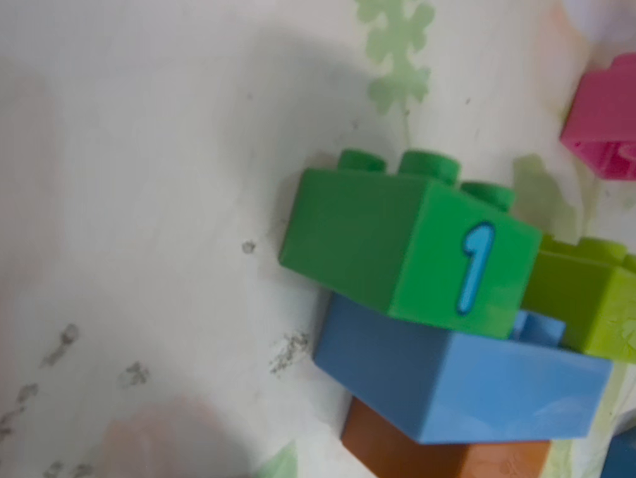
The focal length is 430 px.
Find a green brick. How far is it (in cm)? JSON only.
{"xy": [376, 235], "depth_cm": 6.9}
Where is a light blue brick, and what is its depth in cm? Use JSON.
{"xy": [456, 387], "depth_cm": 7.6}
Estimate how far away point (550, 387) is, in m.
0.091
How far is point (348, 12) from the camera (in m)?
0.083
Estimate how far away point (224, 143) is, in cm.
7.7
